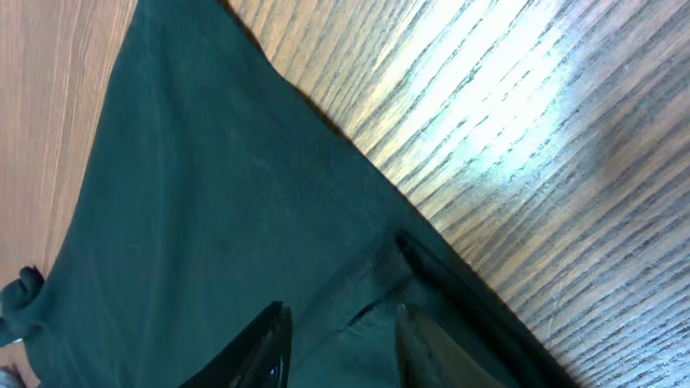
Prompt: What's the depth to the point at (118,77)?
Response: 0.231m

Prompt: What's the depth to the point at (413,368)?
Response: 0.079m

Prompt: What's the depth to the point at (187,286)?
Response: 0.230m

